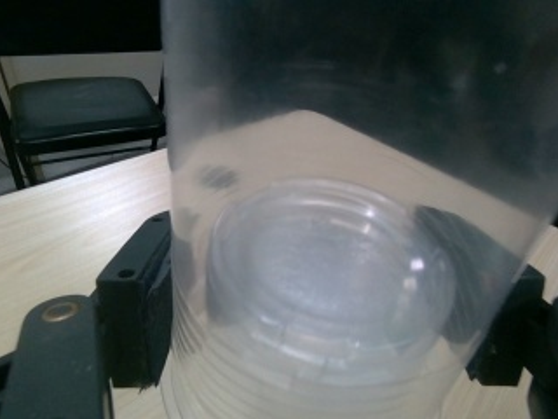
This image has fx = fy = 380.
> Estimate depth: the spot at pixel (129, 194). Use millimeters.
Maybe 379mm.
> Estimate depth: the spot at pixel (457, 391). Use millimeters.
Maybe 256mm.
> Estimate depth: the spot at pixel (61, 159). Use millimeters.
Maybe 1086mm.
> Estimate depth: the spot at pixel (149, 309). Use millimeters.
Maybe 71mm.
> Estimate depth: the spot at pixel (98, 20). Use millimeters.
Maybe 809mm.
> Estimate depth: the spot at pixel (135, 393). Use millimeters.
Maybe 226mm.
